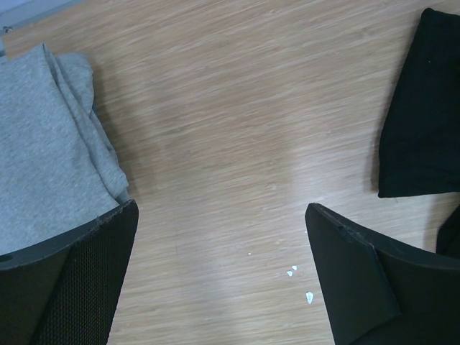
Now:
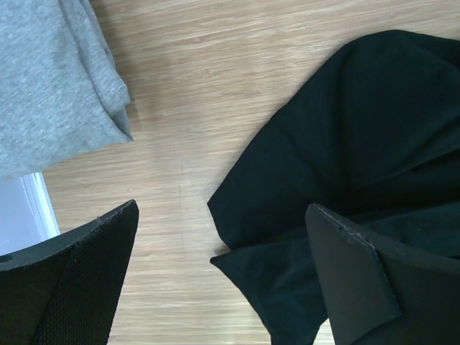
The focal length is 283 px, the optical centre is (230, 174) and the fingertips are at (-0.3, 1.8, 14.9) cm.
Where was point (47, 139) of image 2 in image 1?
[68, 220]
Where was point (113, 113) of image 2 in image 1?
[116, 196]
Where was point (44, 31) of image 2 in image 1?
[65, 144]
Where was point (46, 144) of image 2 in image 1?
[67, 225]
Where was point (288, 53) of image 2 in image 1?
[248, 132]
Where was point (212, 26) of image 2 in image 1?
[188, 118]
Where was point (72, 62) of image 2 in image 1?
[85, 163]
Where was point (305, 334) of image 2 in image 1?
out of view
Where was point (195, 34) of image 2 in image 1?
[176, 125]
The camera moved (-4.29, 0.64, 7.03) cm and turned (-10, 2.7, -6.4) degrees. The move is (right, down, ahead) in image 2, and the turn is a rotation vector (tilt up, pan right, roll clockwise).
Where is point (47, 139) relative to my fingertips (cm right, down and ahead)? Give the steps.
Same point in image 1: (68, 220)
Lens distortion: small, but the shift is too small to rely on once the turn is undone
Depth ≈ 24.3 cm
Right of the camera ≈ -15.9 cm
Down from the camera ≈ -3.0 cm
From the fingertips = (right, down, depth) - fingertips = (-15.9, -3.0, 24.3) - (-0.3, 1.8, 14.9) = (-15.6, -4.8, 9.4) cm
Would closing now pinch that exact spot? no
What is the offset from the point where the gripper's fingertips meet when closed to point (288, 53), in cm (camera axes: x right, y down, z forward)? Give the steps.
Same point in image 1: (248, 132)
Lens distortion: small
Corrected for the turn = (248, 132) rotated by (10, -2.7, 6.4) degrees = (243, 82)
Disparity in x = 243 - 288 = -45 px
Pixels from centre = 243 - 230 = 13 px
Depth = (focal length × move right - pixels from centre × move ahead) / disparity = (283 × (-4.29) - 13 × 7.03) / (-45) = (-1214.07 - 91.39) / (-45) = -1305.46 / (-45) = 29.0 cm
Right of the camera = (x - centre x) × depth / focal length = (288 - 230) × 29.0 / 283 = 5.9 cm
Down from the camera = (y - centre y) × depth / focal length = (53 - 174) × 29.0 / 283 = -12.4 cm
From the fingertips = (right, down, depth) - fingertips = (5.9, -12.4, 29.0) - (-0.3, 1.8, 14.9) = (6.2, -14.2, 14.1) cm
Would closing now pinch that exact spot? no
